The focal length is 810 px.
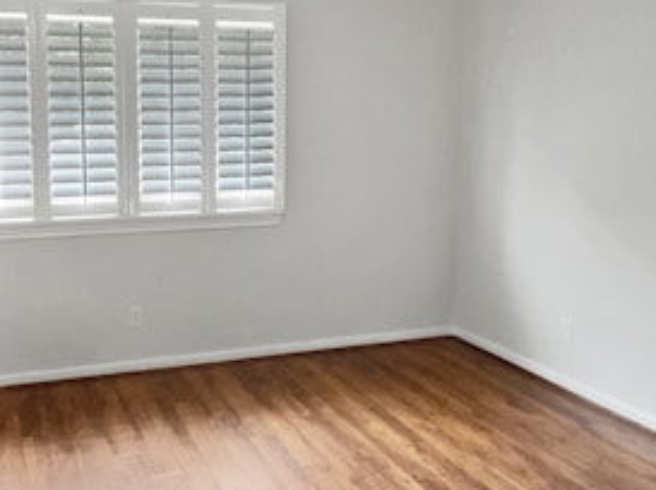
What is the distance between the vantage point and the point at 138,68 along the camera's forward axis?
4.60 metres

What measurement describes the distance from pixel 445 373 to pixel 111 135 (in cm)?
238

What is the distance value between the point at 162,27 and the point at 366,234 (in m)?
1.82

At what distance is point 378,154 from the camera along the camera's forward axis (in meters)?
5.27

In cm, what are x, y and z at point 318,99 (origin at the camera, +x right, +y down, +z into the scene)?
(-6, -92, 507)

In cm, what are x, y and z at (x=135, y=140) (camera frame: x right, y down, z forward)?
(-111, -61, 466)

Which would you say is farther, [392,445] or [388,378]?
[388,378]

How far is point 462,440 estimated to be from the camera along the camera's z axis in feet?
12.7

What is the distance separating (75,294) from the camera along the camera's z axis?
15.3ft

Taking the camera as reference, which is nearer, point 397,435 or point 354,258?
point 397,435

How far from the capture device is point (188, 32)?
4.69 metres

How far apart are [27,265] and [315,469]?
2.09 m

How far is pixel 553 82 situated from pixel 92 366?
3103mm

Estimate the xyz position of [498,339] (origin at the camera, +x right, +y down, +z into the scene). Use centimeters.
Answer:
(109, 60, 521)

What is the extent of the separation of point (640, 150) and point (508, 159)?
1.09 meters

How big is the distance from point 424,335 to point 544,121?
1.72m

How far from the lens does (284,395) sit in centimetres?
446

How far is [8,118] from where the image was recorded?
4.35m

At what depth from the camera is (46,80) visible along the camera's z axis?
442 centimetres

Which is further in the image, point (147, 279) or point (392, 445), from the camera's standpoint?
point (147, 279)

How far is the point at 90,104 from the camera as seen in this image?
452 centimetres
